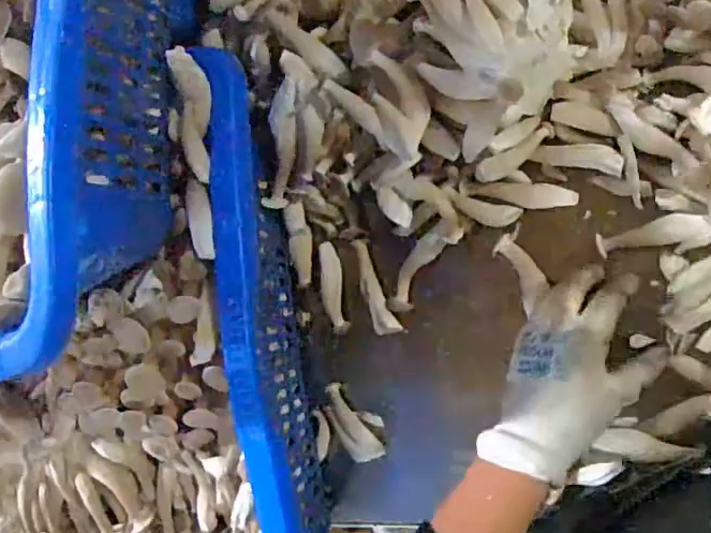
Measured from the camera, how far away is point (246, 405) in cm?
44.9

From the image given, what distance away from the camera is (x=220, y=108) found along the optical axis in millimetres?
469

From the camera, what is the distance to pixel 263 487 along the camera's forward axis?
437 mm

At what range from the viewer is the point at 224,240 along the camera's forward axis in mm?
464

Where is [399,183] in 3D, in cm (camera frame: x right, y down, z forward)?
(3.5, -6.9, 55.4)

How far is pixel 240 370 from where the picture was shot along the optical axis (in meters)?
0.46

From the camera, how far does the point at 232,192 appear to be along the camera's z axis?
1.536ft

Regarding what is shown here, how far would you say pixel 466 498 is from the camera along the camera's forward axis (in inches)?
15.85

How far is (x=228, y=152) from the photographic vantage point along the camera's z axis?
468 millimetres

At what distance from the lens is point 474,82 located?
0.46 meters
